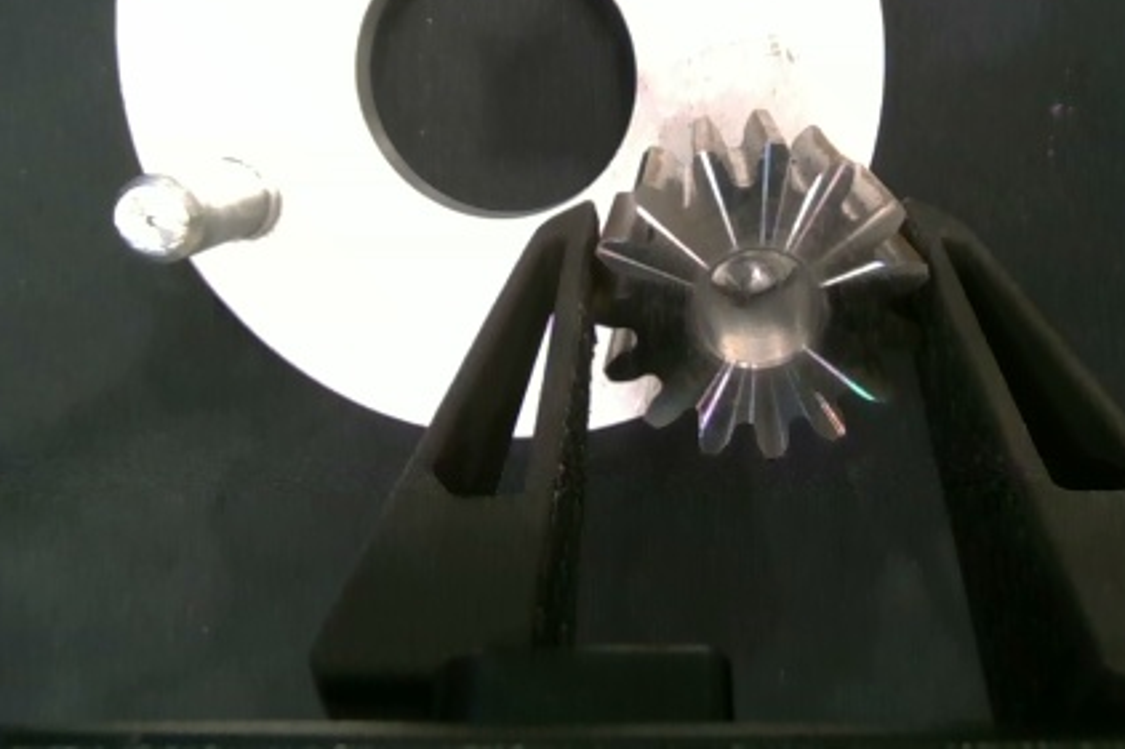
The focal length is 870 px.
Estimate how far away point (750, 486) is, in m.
0.18
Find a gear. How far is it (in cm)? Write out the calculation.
Position in the image: (750, 243)
Edges: (699, 419), (813, 129)
Span in the image = √((813 - 699)² + (419 - 129)²) = 312 px
Physical span ≈ 4.0 cm
Depth = focal length × physical span / span in the image = 870 × 4.0 / 312 = 11.2 cm
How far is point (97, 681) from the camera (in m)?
0.20
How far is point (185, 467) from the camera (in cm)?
18.4
